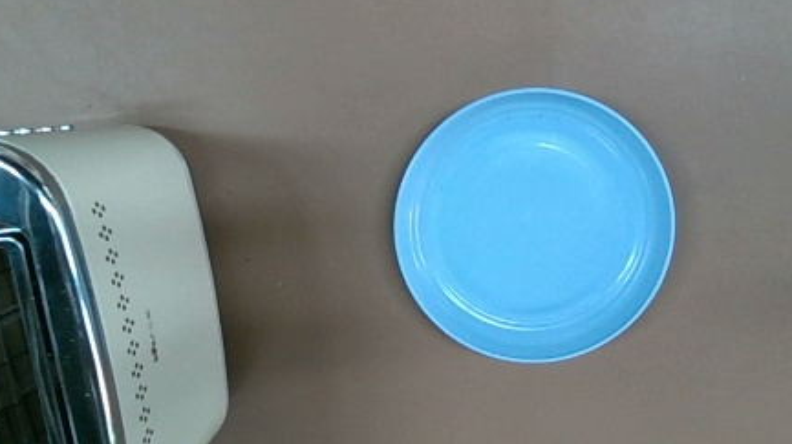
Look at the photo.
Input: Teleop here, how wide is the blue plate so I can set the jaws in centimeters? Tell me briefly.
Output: The blue plate: about 19.9cm.
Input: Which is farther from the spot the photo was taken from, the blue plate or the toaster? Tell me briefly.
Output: The blue plate is further.
